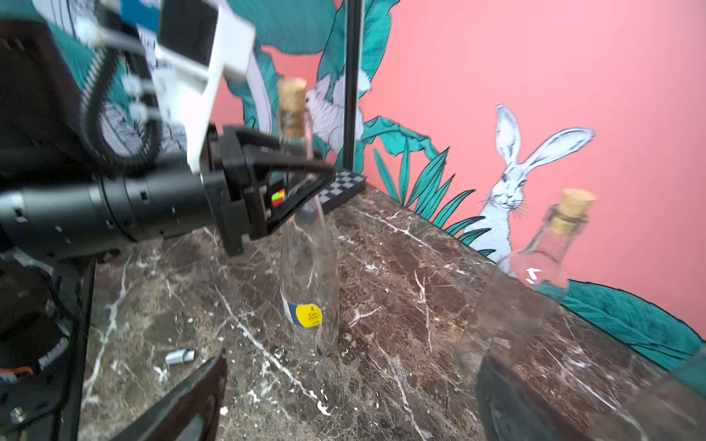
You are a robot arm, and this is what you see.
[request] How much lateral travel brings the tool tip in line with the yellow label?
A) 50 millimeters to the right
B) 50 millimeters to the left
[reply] B)
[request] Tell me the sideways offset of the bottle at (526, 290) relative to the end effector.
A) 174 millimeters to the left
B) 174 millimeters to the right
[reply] B)
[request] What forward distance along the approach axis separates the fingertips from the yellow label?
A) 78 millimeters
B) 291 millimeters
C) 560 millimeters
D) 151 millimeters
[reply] D)
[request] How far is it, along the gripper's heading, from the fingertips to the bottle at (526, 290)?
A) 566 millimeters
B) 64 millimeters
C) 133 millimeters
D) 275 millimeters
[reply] C)
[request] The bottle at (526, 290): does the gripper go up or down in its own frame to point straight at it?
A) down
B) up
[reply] A)
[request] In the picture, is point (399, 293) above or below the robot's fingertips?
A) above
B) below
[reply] A)
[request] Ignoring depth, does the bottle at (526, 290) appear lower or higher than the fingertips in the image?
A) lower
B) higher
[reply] B)
